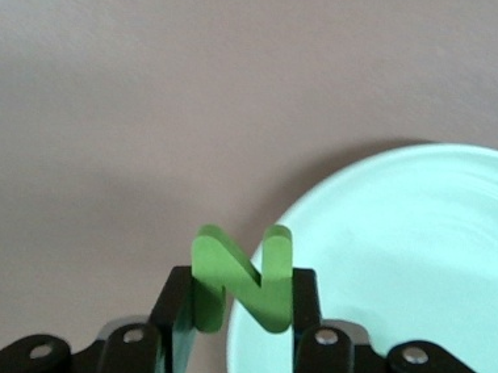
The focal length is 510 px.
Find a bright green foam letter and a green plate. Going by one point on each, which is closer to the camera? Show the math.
Bright green foam letter: pixel (222, 268), depth ≈ 14.6 cm
Green plate: pixel (456, 246), depth ≈ 25.4 cm
Compare the depths: 14.6 < 25.4
Closer to the camera: bright green foam letter
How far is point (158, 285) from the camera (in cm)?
25.5
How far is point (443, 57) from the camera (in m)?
0.253
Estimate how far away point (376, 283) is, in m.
0.254
